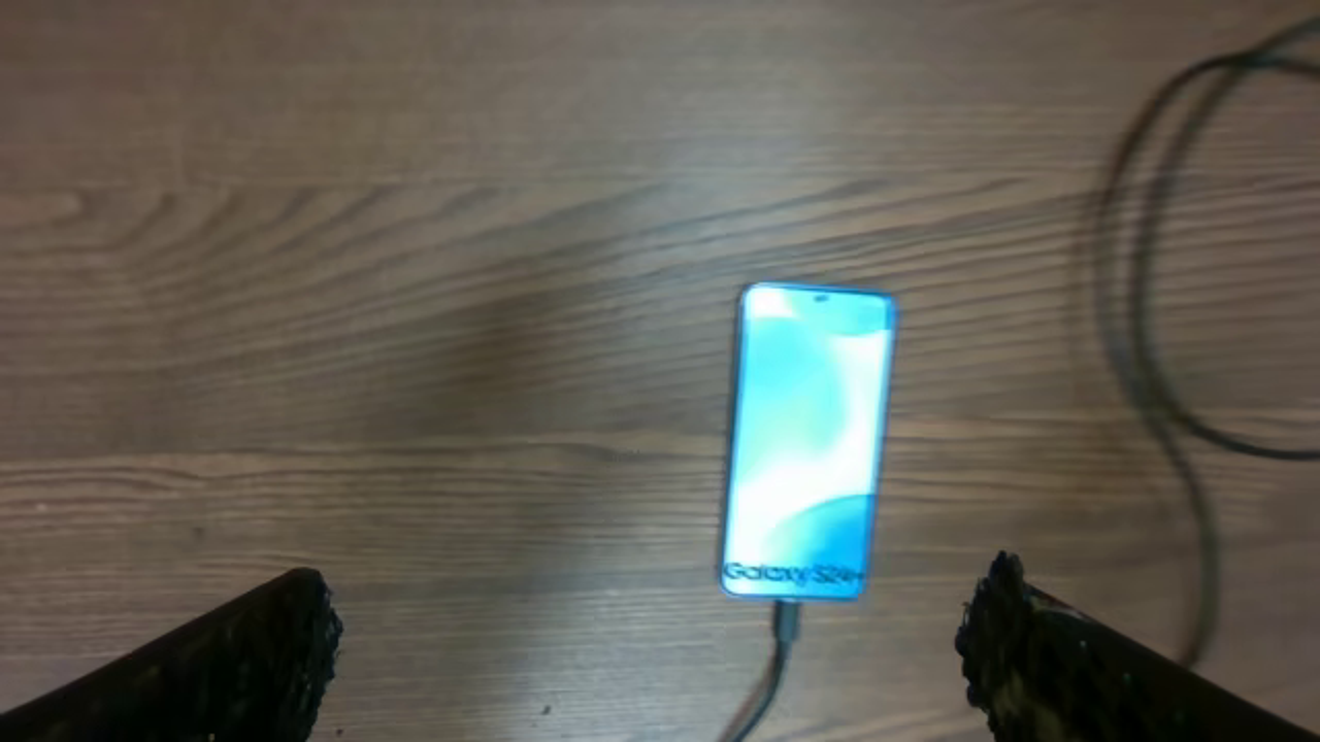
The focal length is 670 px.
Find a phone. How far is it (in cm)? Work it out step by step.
Pixel: (813, 328)
Edges: (797, 599), (819, 286)
Size in the image = √((819 - 797)² + (599 - 286)²) = 314 px
True size ≈ 15.8 cm
Depth = focal length × true size / size in the image = 670 × 15.8 / 314 = 33.7 cm
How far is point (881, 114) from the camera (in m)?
0.32
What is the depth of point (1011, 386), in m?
0.35
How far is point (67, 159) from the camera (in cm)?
29.9
